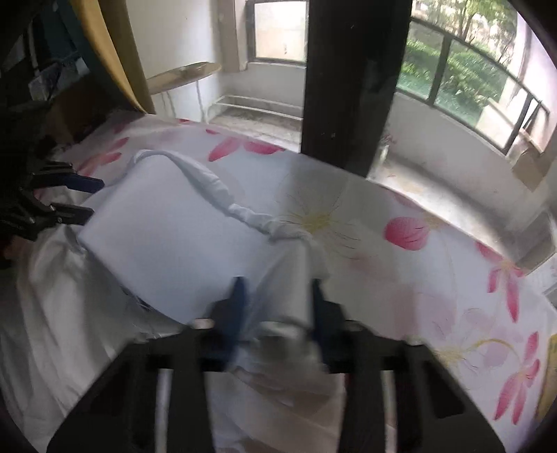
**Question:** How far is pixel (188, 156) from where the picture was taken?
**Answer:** approximately 21.5 centimetres

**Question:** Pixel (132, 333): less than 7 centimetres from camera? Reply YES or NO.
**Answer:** NO

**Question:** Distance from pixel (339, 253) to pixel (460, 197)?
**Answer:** approximately 175.0 centimetres

